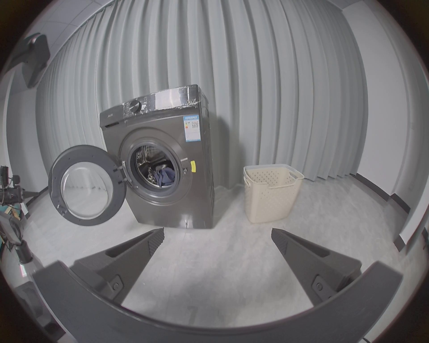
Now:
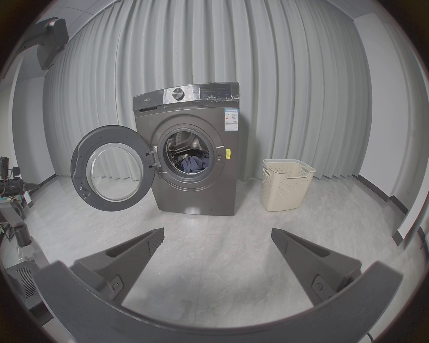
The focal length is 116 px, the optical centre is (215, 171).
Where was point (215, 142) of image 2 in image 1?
[178, 155]
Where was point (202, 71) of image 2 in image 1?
[176, 76]
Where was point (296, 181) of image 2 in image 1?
[281, 191]
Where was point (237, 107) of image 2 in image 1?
[197, 113]
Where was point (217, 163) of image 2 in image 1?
[184, 177]
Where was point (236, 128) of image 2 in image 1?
[198, 138]
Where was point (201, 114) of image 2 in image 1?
[159, 126]
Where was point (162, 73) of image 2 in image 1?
[137, 82]
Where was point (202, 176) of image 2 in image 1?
[171, 190]
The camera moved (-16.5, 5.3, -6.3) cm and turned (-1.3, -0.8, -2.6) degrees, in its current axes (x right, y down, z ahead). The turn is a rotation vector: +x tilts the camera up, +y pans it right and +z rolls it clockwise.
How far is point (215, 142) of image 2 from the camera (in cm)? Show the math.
In image 1: (178, 155)
Lens distortion: small
Without the rotation = (178, 155) rotated by (1.3, 0.8, 2.6) degrees = (180, 151)
Disparity in x = 180 - 215 = -35 px
Pixels from centre = 180 - 215 = -35 px
Depth = (focal length * move right - pixels from centre * move ahead) / disparity = (116 * (-16.5) - (-35) * (-6.3)) / (-35) = (-1914 - 220.5) / (-35) = -2134.5 / (-35) = 61.0 cm
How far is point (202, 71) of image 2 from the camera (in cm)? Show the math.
In image 1: (176, 76)
Lens distortion: too large to triangulate
Depth: about 81.6 cm
